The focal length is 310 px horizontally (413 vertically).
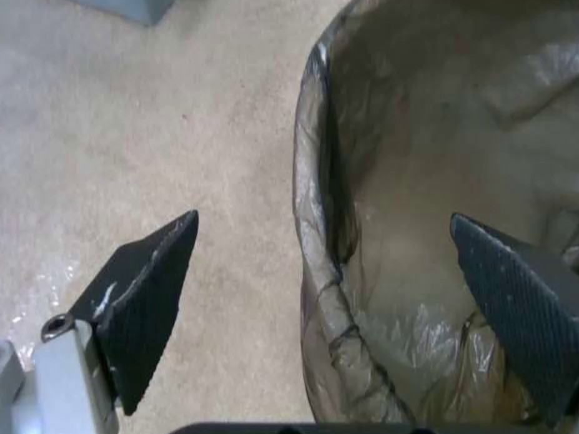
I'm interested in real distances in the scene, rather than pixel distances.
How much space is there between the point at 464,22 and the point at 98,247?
386 mm

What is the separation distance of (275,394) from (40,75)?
0.484 metres

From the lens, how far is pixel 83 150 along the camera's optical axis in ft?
1.336

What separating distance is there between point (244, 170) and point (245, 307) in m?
0.135

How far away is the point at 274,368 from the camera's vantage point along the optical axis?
1.016 ft

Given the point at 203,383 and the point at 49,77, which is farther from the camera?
the point at 49,77

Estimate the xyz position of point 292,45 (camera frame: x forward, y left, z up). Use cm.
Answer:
(48.3, -0.6, 20.0)

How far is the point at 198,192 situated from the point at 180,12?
26.9 cm

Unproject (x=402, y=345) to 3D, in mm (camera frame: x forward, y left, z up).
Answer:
(316, -117, -100)

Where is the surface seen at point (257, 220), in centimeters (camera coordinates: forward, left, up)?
(37.1, 3.8, -0.3)

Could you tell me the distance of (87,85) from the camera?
17.69 inches

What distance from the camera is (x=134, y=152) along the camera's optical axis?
407 millimetres

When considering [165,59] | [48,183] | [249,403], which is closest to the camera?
[249,403]

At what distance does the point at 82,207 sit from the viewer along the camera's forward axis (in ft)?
1.235

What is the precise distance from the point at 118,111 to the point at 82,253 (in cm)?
16.3

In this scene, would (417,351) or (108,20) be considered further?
(108,20)

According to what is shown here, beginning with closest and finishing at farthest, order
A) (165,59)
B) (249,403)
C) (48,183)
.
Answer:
(249,403) → (48,183) → (165,59)

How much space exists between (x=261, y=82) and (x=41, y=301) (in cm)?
33.9

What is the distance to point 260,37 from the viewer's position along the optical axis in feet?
1.604

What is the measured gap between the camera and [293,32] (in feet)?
1.619

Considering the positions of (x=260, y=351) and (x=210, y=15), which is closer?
(x=260, y=351)

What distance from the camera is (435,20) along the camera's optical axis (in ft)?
0.586

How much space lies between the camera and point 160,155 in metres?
0.405
